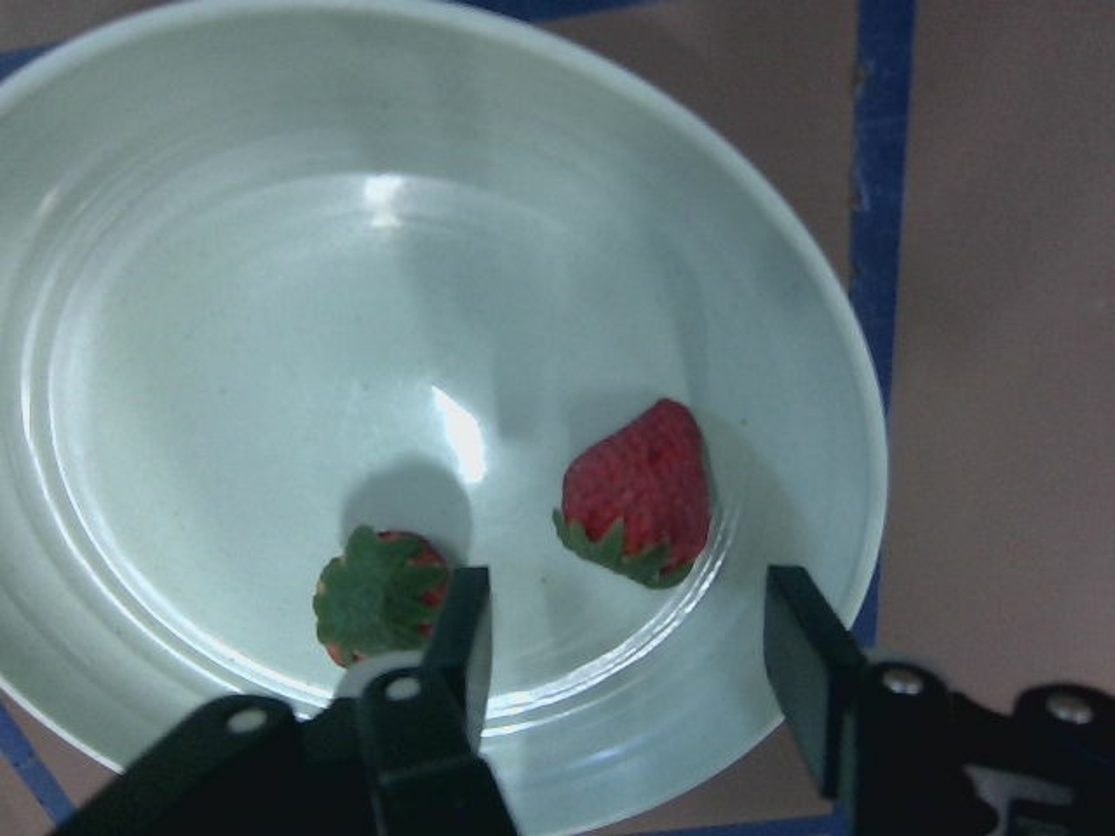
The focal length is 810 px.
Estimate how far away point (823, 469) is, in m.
0.16
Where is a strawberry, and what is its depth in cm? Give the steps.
Pixel: (633, 514)
Edges: (609, 567), (681, 405)
Apparent size = sqrt((681 - 609)^2 + (567 - 405)^2) = 177 px
Actual size ≈ 3.4 cm
Depth = focal length * actual size / apparent size = 810 * 3.4 / 177 = 15.6 cm
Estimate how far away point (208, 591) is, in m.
0.19
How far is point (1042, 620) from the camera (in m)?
0.20
